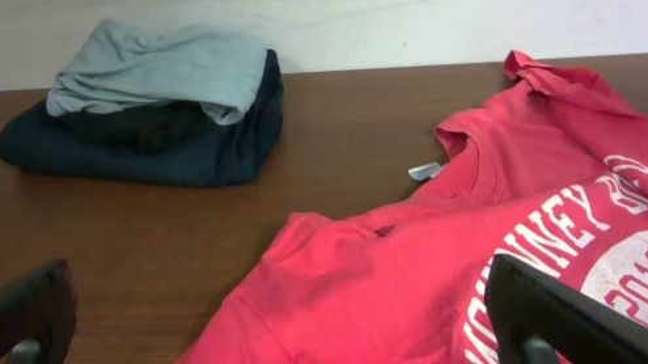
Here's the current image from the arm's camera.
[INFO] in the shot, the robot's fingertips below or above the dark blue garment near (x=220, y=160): Below
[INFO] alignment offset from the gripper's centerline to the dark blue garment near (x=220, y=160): Left by 5.8 cm, down by 12.9 cm
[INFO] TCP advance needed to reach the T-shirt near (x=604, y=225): 17.7 cm
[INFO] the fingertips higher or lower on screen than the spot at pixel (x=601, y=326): Higher
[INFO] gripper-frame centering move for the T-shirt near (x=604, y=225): Right by 23.7 cm, down by 12.9 cm
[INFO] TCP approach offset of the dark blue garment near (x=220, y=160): 27.3 cm
